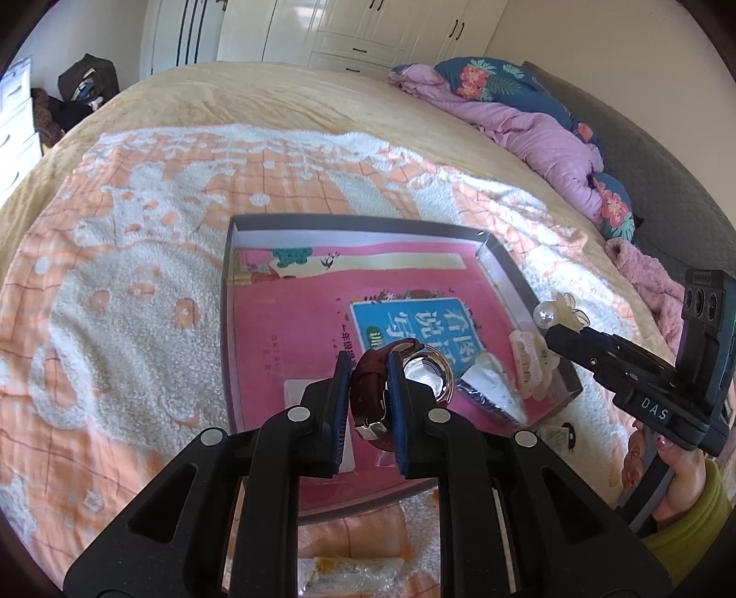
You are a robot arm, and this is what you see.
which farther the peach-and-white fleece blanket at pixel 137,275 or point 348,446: The peach-and-white fleece blanket at pixel 137,275
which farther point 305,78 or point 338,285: Point 305,78
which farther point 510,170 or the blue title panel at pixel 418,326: Point 510,170
